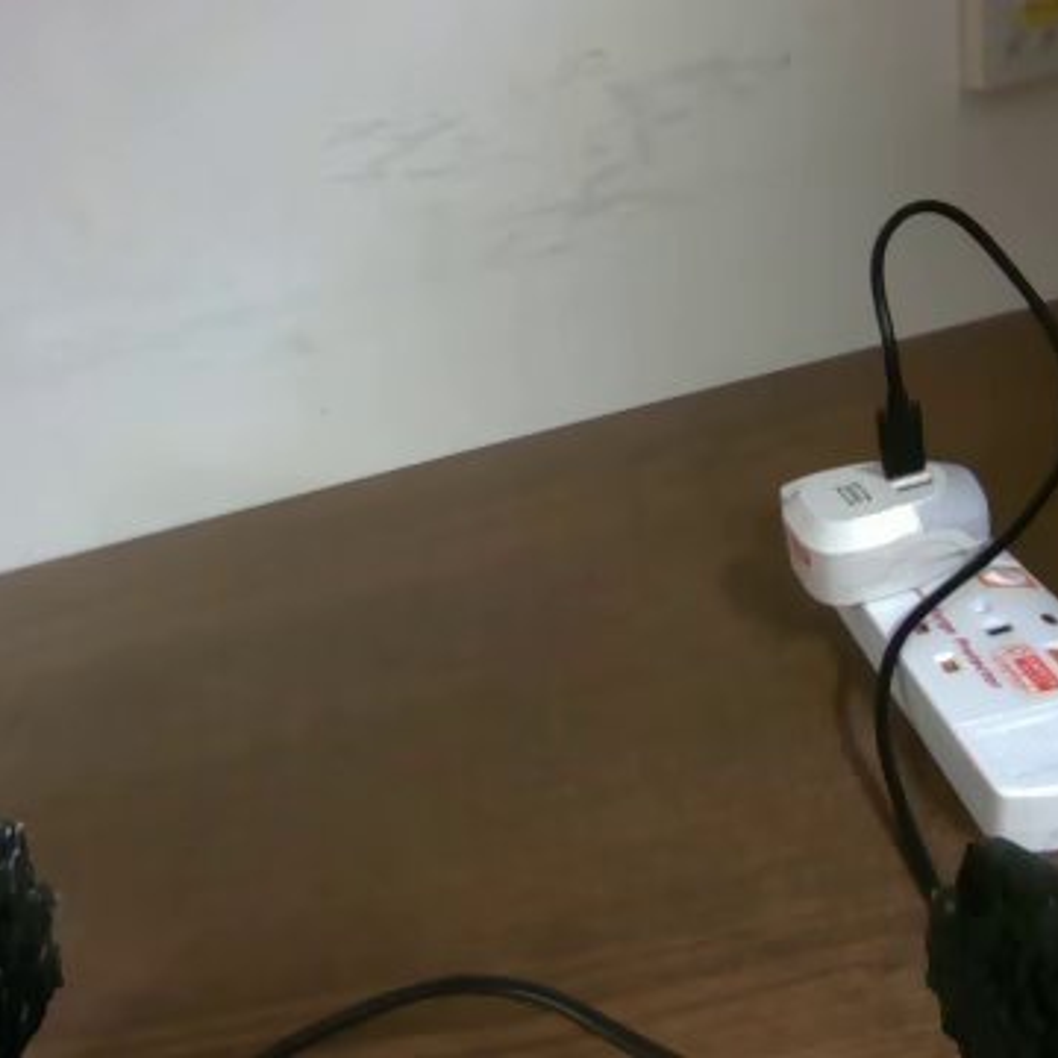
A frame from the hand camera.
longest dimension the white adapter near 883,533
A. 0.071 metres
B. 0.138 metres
A
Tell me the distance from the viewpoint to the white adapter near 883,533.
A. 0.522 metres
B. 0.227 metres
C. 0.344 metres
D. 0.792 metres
C
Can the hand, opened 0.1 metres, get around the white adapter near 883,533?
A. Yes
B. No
A
